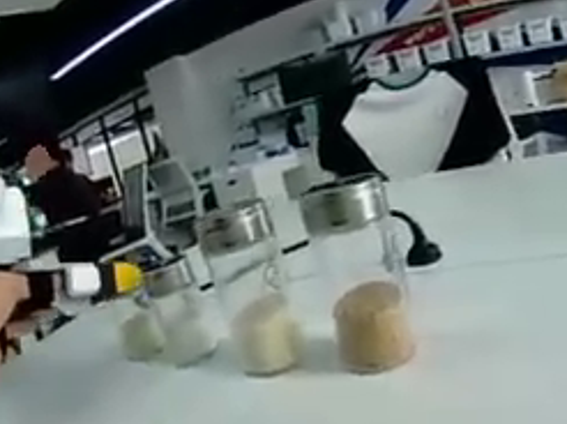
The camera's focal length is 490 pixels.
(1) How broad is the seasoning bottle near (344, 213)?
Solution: It's about 0.052 meters across.
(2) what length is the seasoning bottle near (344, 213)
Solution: About 0.126 meters.
